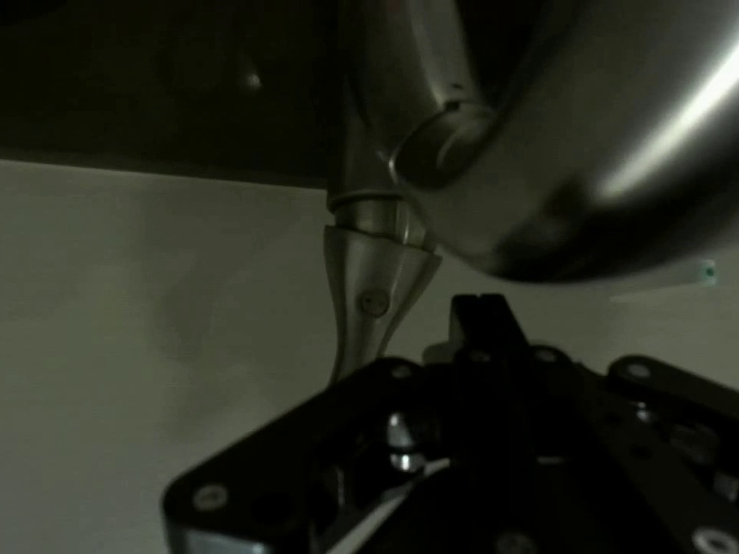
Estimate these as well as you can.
- Which has the lower depth value, the spot at pixel [419, 95] or the spot at pixel [52, 325]? Answer in JSON.
- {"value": "spot at pixel [419, 95]"}
- Give me the direct distance from the spot at pixel [497, 133] to the spot at pixel [280, 299]. (in millimeters) Answer in JSON.
- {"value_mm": 261}
- Please verify whether the lens is less than 500 mm from the spot at pixel [43, 363]. Answer in JSON.
- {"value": true}
- Distance between the spot at pixel [43, 363] and the spot at pixel [52, 325] please
(in millimeters) Answer in JSON.
- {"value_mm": 20}
- Seen from the camera, which is farther off, the spot at pixel [497, 133] or the spot at pixel [556, 325]? Answer in JSON.
- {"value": "spot at pixel [556, 325]"}
- Estimate the distance from the camera to the spot at pixel [280, 299]. (in millimeters) Answer in JSON.
- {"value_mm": 323}
- Taking depth into account, what's the distance between the spot at pixel [135, 355] and the spot at pixel [419, 95]? (in millimeters) Answer in JSON.
- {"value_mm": 232}
